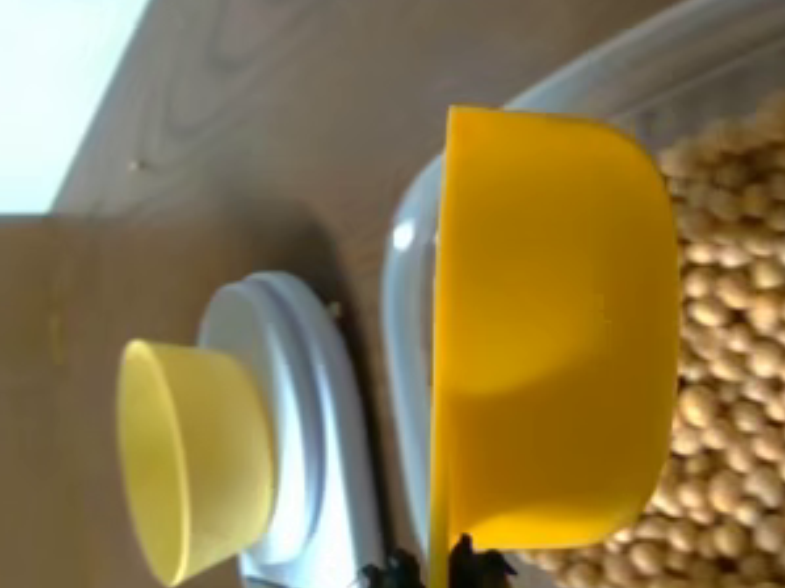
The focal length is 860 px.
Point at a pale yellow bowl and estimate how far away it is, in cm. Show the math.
Position in the image: (195, 442)
Edge pixels: (179, 348), (214, 563)
Span in the image = √((214 − 179)² + (563 − 348)²) = 218 px
Real span ≈ 9.9 cm
Depth = focal length × real span ÷ span in the image = 860 × 9.9 ÷ 218 = 39.1 cm
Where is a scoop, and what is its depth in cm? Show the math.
Position in the image: (557, 295)
Edge pixels: (551, 547), (560, 116)
Span in the image = √((560 − 551)² + (547 − 116)²) = 431 px
Real span ≈ 5.8 cm
Depth = focal length × real span ÷ span in the image = 860 × 5.8 ÷ 431 = 11.6 cm
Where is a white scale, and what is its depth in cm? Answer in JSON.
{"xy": [266, 324], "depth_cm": 39.1}
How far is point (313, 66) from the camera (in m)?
0.415
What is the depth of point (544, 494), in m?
0.108
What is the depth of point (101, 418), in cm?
94.0
